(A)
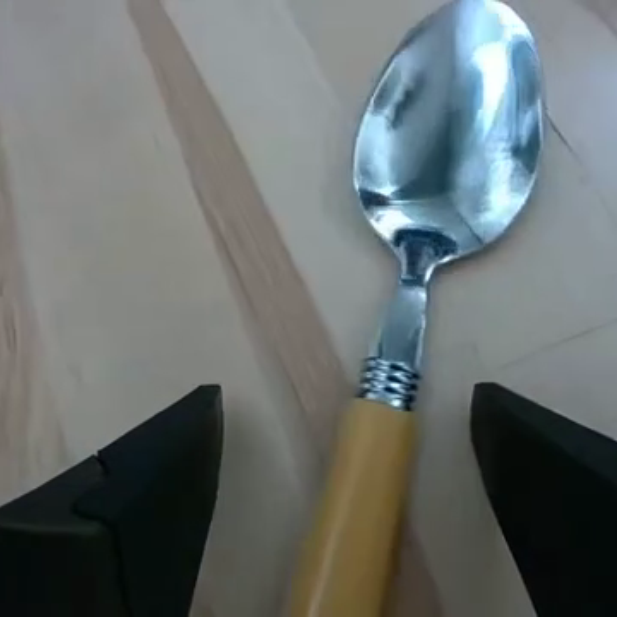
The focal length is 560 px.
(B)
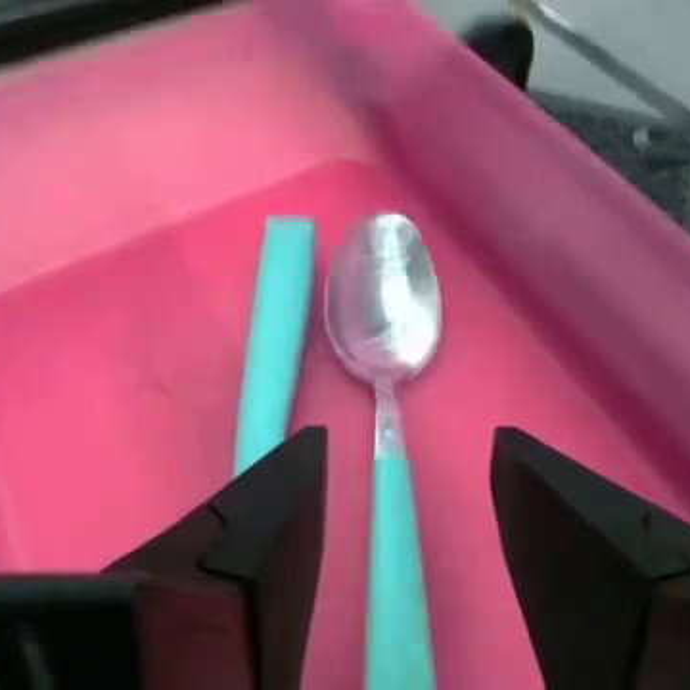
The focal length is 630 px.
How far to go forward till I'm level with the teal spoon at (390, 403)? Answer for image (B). Looks like 7.8 centimeters.
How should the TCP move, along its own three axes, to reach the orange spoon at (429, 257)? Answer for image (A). Go 1.8 centimeters to the right, 2.6 centimeters up and 1.7 centimeters forward.
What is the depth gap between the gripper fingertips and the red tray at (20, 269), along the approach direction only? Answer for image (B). 11.5 centimeters forward.
